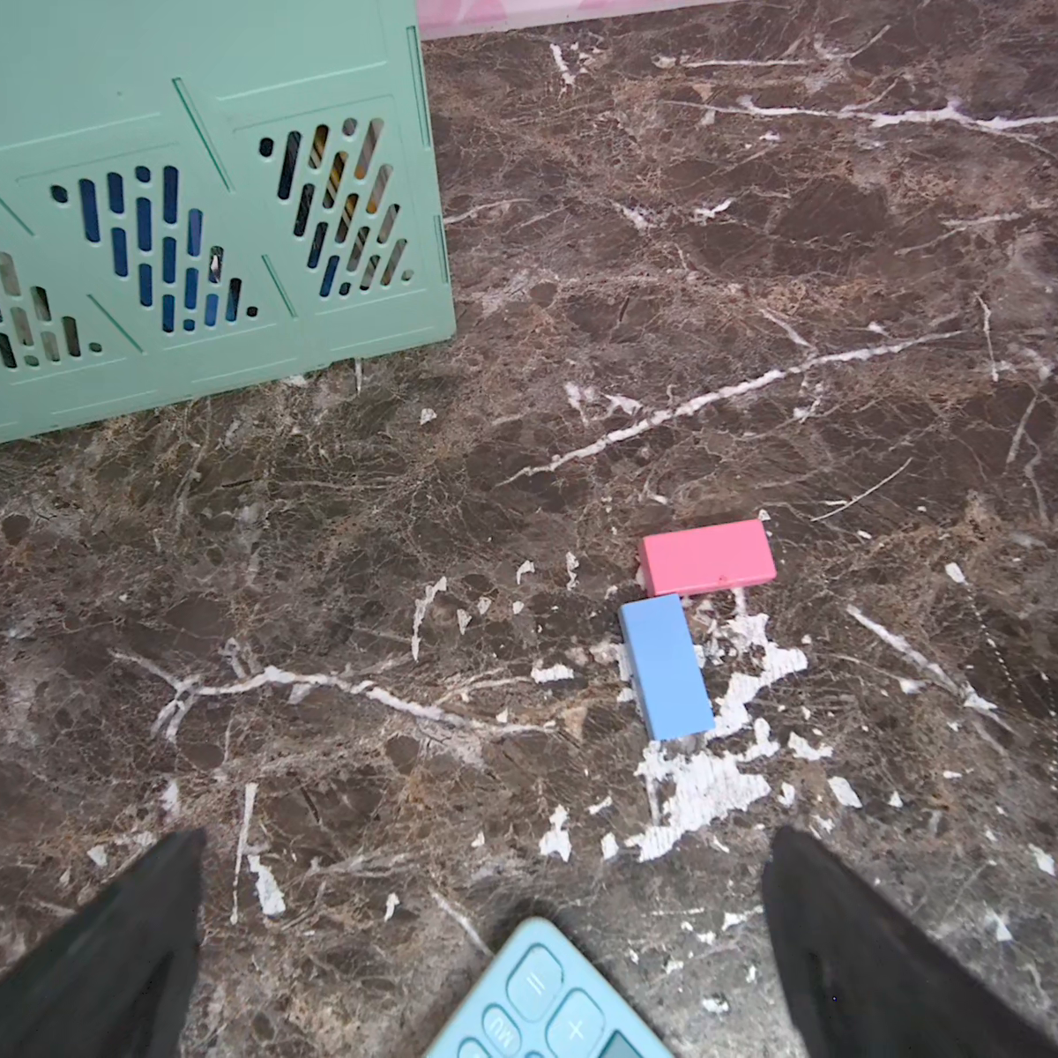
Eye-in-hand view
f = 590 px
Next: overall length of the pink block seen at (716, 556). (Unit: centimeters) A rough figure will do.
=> 6 centimeters
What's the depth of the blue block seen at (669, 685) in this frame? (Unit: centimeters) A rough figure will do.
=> 27 centimeters
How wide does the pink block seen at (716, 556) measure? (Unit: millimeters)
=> 29 millimeters
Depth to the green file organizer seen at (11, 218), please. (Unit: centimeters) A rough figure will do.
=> 23 centimeters
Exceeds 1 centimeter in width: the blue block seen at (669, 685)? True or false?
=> true
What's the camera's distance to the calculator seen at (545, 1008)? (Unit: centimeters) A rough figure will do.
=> 24 centimeters
